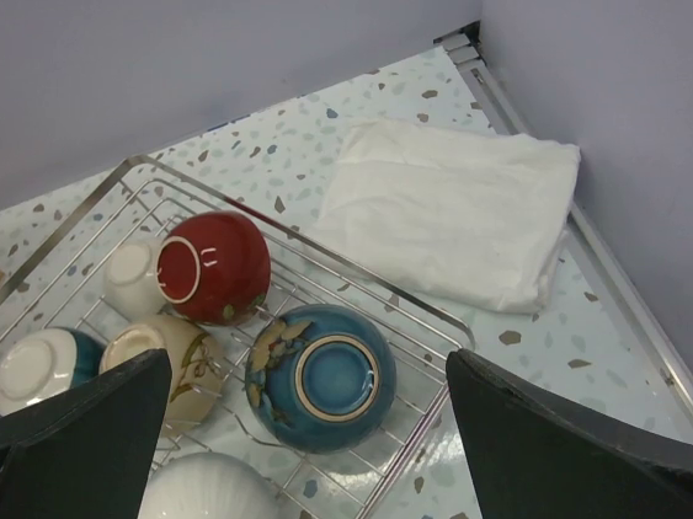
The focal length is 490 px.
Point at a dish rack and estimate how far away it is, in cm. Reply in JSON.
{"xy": [329, 495], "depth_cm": 41.9}
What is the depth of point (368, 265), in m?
0.489
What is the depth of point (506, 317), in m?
0.450
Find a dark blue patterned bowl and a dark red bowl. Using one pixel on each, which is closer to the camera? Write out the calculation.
Dark blue patterned bowl: pixel (320, 365), depth ≈ 34.0 cm
Dark red bowl: pixel (214, 261), depth ≈ 41.6 cm
Comparison: 34.0 < 41.6
Answer: dark blue patterned bowl
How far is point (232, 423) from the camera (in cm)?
46.8
